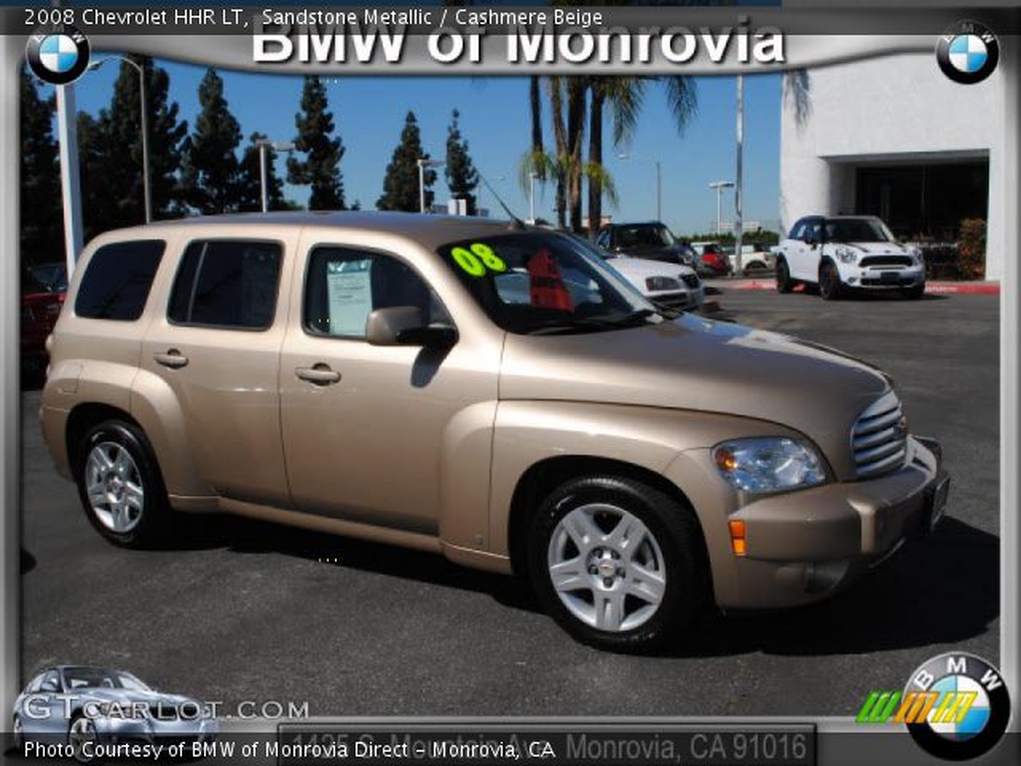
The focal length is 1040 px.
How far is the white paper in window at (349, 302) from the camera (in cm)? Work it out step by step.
Opposite edges: (348, 260), (350, 336)
Physical span ≈ 34.8 cm
Span in pixels = √((350 − 348)² + (336 − 260)²) = 76 px
Distance from the camera = focal length × physical span / span in pixels = 1040 × 34.8 / 76 = 476.2 cm
